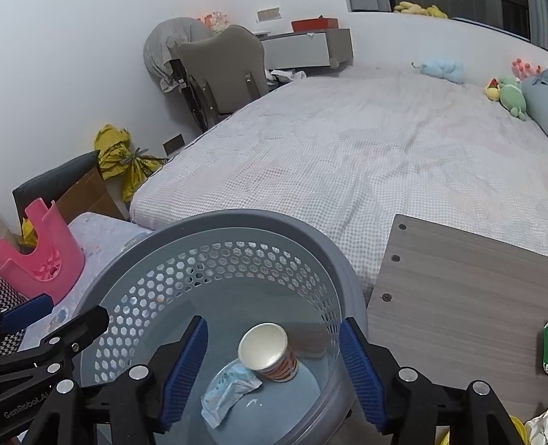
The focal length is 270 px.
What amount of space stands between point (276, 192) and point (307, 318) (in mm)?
262

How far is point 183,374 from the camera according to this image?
0.256ft

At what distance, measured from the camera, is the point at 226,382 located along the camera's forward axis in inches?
12.67

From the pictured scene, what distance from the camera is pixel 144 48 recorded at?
1.213 m

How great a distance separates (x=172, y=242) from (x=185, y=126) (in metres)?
1.621

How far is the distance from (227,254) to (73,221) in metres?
0.851

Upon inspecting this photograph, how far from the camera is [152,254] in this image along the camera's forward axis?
0.275 metres

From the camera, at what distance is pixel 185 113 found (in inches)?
64.08

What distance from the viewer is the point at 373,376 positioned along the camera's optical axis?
73mm

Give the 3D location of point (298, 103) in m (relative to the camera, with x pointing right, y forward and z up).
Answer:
(0.089, 0.899, 0.437)

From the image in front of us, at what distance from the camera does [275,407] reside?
296 mm

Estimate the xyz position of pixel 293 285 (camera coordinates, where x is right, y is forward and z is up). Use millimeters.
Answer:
(21, 279, -67)

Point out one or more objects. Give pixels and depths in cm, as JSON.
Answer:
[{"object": "paper cup", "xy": [269, 352], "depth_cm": 31.5}, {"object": "crumpled light-blue wrapper", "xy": [230, 393], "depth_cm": 30.4}, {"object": "wooden table", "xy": [469, 289], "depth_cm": 17.3}, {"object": "grey perforated waste basket", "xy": [170, 276], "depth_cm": 29.5}]

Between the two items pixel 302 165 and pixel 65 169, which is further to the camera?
pixel 65 169

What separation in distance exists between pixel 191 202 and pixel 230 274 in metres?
0.268

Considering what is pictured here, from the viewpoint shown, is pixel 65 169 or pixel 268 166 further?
pixel 65 169

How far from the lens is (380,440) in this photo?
0.111 metres

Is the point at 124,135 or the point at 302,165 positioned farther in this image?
the point at 124,135
